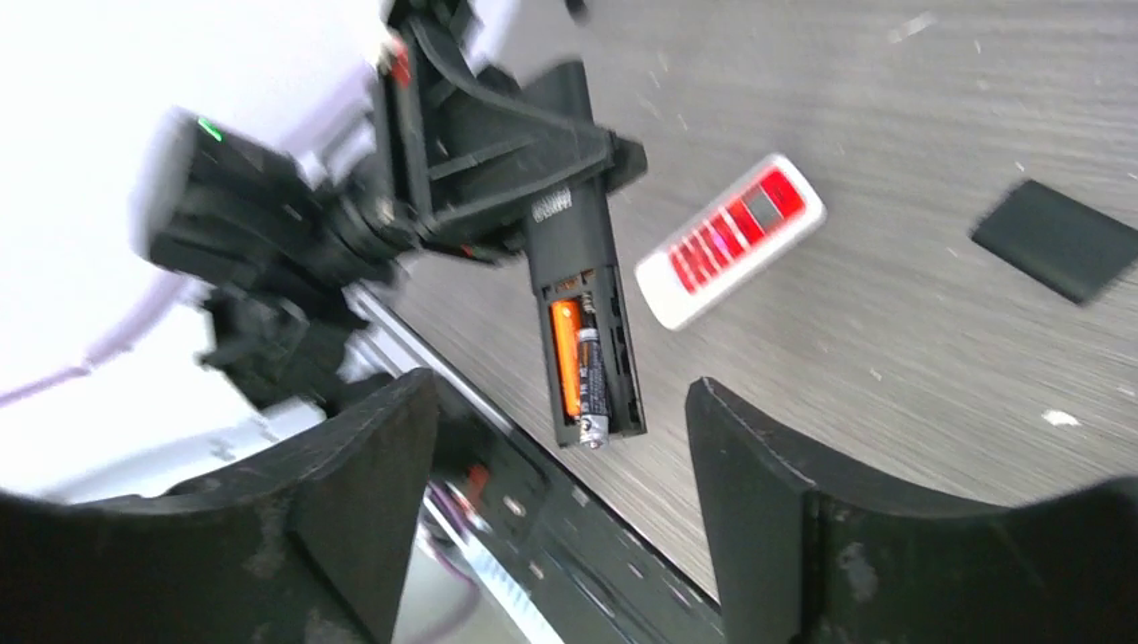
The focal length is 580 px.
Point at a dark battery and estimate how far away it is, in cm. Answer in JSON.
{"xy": [592, 383], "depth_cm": 20.4}
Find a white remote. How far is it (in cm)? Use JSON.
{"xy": [729, 239], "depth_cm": 39.2}
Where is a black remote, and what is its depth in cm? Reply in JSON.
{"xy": [577, 242], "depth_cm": 21.6}
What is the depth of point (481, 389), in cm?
56.1
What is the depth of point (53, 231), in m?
0.523
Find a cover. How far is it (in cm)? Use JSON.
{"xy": [1058, 239], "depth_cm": 28.1}
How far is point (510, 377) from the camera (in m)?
0.535
